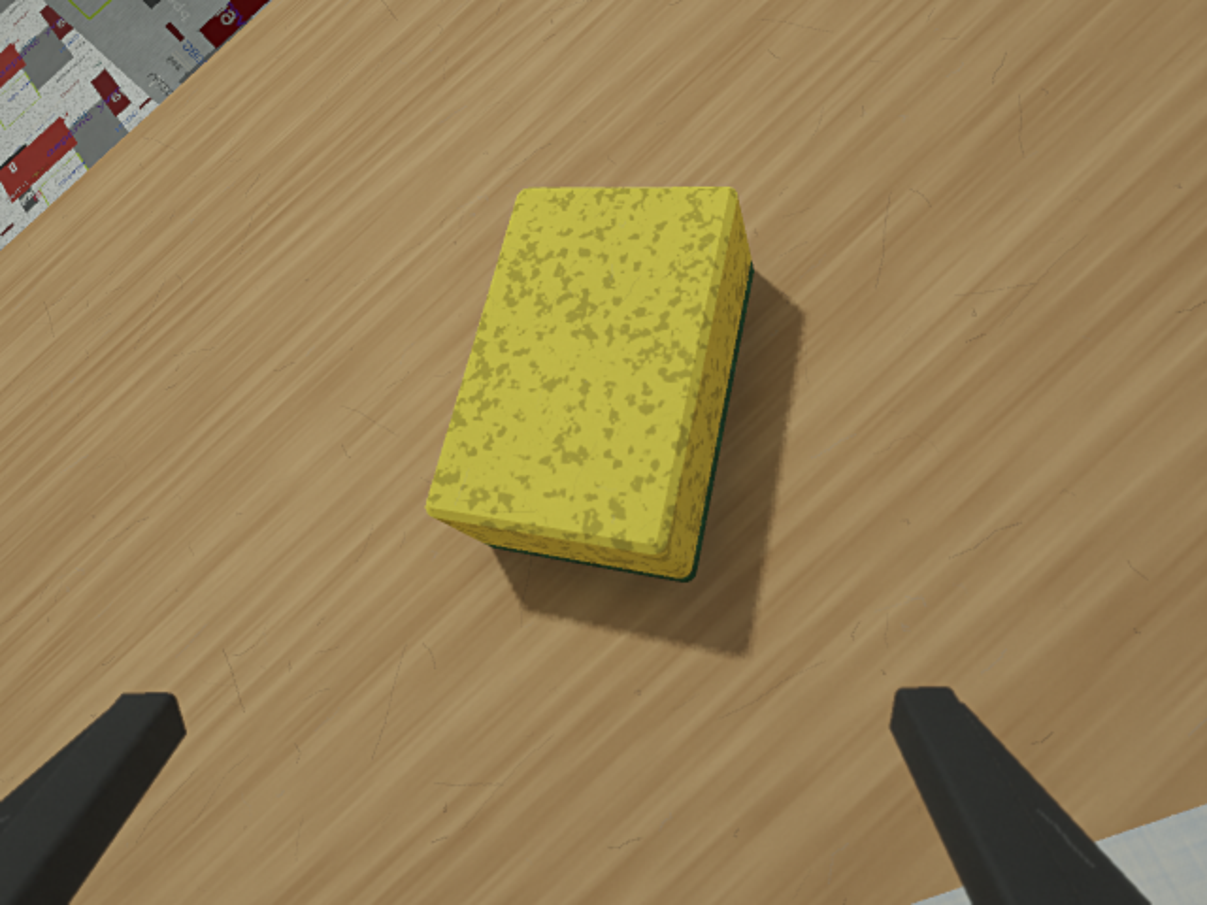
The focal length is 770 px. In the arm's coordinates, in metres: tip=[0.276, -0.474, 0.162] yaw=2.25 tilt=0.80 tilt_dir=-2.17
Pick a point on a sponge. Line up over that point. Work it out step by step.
Sponge: pixel (600, 379)
Going straight down, the gripper lands at: (700, 723)
Offset right in the picture ~ -0.015 m
Offset up in the picture ~ 0.083 m
Picture right, in the arm's axes = (cos(yaw), sin(yaw)) = (cos(2.25), sin(2.25)) = (-0.628, 0.778)
Picture up, in the arm's axes = (-sin(yaw), cos(yaw)) = (-0.778, -0.628)
Move = offset right * picture right + offset up * picture up = -0.015 * (-0.628, 0.778) + 0.083 * (-0.778, -0.628) = (-0.055, -0.064) m
Goal = tip + move = (0.276, -0.474) + (-0.055, -0.064) = (0.221, -0.538) m
Distance to move = sqrt((-0.055)**2 + (-0.064)**2) = 0.084 m
Already lined up (within 0.02 m)? 0.084 >= 0.02, so no
